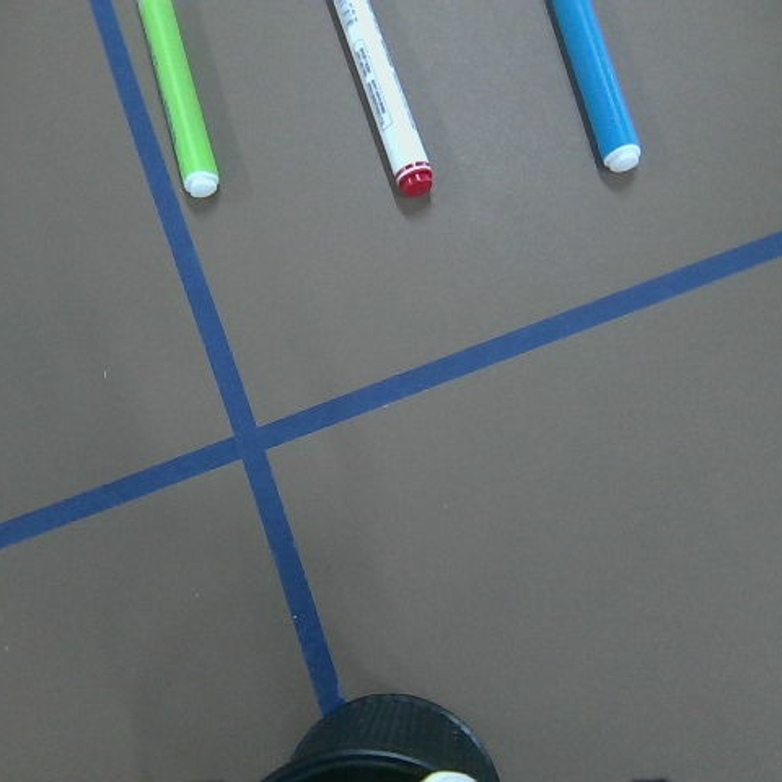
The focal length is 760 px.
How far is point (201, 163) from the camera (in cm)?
32.6
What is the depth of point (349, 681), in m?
0.288
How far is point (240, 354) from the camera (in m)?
0.319
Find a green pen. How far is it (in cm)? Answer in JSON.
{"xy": [186, 123], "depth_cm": 33.1}
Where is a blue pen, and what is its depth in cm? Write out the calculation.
Position in the image: (618, 139)
Endpoints: (578, 89), (616, 76)
Span in the image = √((616 − 578)² + (89 − 76)²) = 40 px
Real span ≈ 1.6 cm
Depth = focal length × real span ÷ span in the image = 760 × 1.6 ÷ 40 = 30.4 cm
